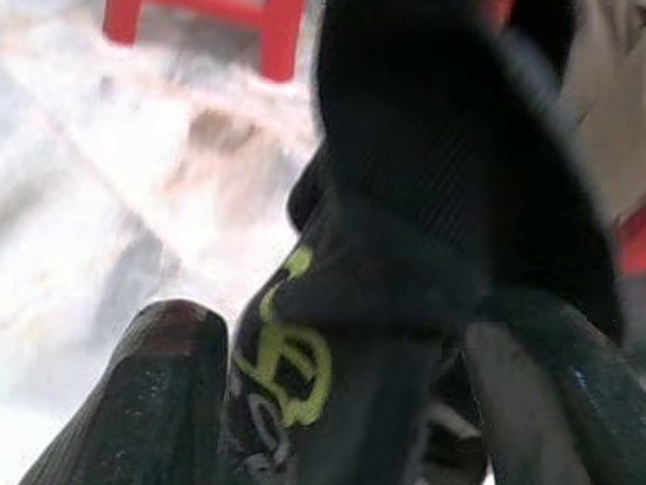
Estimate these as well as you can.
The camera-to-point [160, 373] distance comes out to 7 cm.
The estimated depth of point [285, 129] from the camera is 119 cm.
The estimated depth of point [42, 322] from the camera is 87 cm.
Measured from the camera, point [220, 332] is 9 cm away.
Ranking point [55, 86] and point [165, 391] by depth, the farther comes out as point [55, 86].
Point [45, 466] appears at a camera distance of 6 cm.
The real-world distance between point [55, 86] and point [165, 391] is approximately 112 cm.
